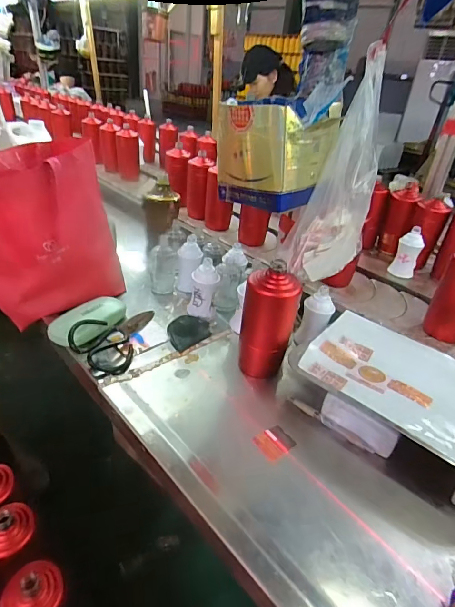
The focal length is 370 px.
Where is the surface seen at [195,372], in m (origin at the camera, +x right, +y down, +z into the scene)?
(-0.053, 0.114, 0.616)

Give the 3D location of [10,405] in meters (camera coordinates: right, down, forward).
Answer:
(-0.858, 0.403, 1.464)

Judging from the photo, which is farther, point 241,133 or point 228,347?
point 228,347

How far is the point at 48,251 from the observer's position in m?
0.613

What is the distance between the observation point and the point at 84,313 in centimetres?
63.1

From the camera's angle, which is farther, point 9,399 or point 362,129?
point 9,399

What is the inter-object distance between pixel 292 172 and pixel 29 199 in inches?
16.03

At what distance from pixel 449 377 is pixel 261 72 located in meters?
1.714

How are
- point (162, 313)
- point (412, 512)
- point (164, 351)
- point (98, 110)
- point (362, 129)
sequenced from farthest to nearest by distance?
point (98, 110)
point (162, 313)
point (164, 351)
point (362, 129)
point (412, 512)

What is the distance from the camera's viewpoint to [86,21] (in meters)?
2.191

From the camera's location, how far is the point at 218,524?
397mm

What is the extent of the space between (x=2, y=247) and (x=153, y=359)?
298mm

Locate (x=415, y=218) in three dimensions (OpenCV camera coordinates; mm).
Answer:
(490, -220, 967)

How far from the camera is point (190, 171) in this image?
1088mm

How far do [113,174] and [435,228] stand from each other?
1123 millimetres

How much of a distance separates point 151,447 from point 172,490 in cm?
5.9

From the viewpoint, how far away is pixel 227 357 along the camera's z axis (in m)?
0.660

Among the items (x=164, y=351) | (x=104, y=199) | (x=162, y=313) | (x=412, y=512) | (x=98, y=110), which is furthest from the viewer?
(x=98, y=110)

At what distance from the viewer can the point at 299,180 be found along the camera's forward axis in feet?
1.713

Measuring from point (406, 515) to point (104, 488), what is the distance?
880 mm

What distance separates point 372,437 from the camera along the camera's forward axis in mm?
507

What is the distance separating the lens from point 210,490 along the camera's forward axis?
16.97 inches

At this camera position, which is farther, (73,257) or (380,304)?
(380,304)
